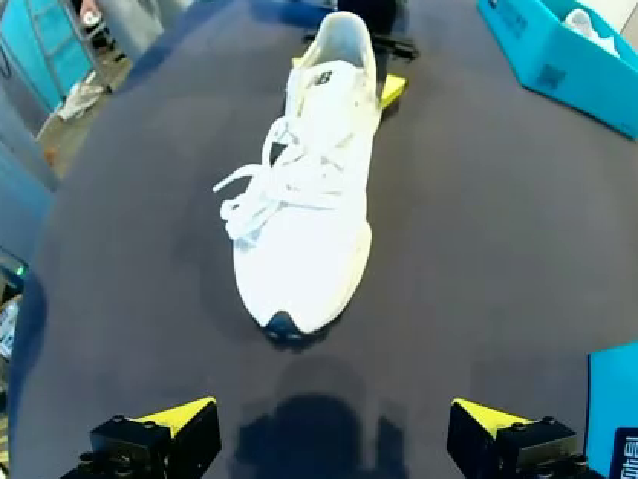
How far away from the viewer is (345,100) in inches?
9.39

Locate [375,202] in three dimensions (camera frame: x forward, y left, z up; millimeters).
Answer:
(299, -53, 35)

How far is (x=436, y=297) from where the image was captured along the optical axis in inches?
10.15

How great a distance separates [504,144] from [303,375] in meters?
0.345

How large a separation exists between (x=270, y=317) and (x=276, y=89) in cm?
29.9

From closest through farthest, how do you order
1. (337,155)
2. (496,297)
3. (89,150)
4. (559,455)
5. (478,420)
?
(559,455), (478,420), (337,155), (496,297), (89,150)

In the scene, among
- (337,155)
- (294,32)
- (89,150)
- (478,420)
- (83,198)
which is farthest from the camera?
(294,32)

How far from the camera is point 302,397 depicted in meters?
0.225

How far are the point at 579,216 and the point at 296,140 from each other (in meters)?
0.338

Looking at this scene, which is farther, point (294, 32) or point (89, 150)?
point (294, 32)

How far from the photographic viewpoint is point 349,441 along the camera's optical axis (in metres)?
0.209

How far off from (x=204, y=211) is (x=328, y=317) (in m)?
0.168

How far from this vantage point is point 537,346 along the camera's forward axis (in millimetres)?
235

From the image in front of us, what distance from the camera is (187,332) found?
9.78 inches

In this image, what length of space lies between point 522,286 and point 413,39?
421 mm

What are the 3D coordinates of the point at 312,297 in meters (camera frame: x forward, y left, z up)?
(0.203, 0.004, -0.037)

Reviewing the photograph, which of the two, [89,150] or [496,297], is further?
[89,150]

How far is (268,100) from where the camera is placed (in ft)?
1.202

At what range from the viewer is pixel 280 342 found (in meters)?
0.244

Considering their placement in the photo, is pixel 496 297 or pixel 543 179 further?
pixel 543 179

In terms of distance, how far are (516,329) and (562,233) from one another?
13.8cm

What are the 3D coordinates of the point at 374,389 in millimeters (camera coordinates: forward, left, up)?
(226, -42, -115)

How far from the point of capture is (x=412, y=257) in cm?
27.4
